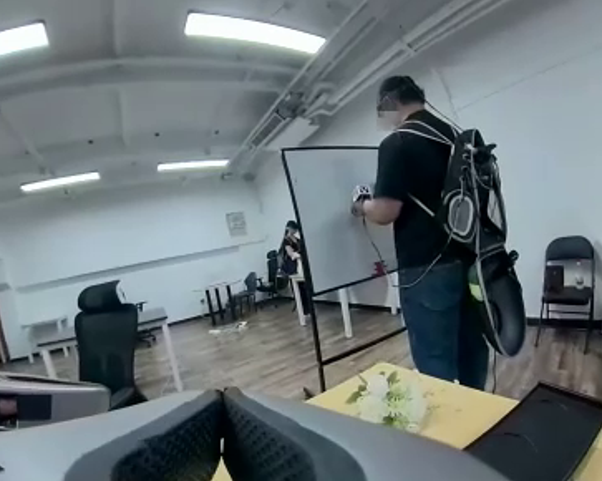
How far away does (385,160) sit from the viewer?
1.173 metres

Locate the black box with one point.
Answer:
[533,442]

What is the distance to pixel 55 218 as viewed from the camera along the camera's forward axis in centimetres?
349.3

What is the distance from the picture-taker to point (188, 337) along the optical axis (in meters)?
3.793

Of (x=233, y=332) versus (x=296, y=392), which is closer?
(x=296, y=392)

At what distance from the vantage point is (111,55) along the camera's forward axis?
1933 mm

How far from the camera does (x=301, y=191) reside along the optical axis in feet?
5.265

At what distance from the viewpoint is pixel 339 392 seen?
24.83 inches

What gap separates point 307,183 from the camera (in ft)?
5.386

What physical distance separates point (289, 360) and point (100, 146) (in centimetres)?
439.0

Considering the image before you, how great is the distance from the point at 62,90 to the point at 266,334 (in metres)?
4.135

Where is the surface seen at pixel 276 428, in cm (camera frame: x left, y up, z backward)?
(0.5, -5.9, -6.7)

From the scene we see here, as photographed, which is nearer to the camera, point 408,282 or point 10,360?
point 408,282

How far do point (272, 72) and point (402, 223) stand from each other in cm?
303.1

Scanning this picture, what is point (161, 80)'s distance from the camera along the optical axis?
2.413 metres

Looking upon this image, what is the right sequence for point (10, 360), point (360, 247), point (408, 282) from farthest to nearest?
point (10, 360)
point (360, 247)
point (408, 282)

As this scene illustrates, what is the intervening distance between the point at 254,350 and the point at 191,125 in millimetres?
3629

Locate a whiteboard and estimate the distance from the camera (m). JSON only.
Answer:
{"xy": [332, 226], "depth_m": 1.681}

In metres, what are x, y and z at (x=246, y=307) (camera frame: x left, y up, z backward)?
(1.094, -1.395, -5.023)
